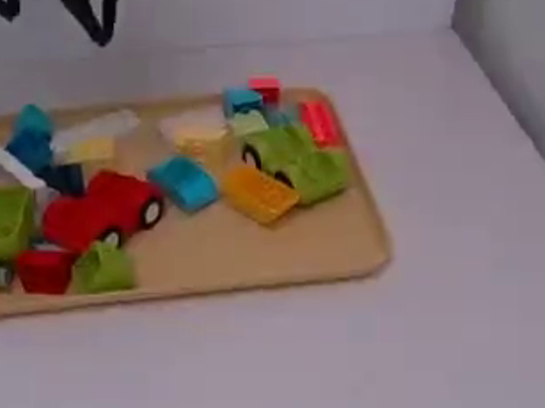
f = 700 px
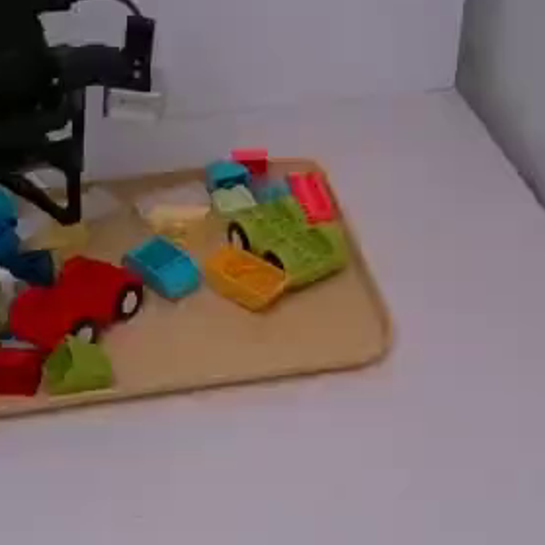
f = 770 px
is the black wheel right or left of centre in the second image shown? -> left
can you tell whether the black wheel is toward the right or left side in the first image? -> left
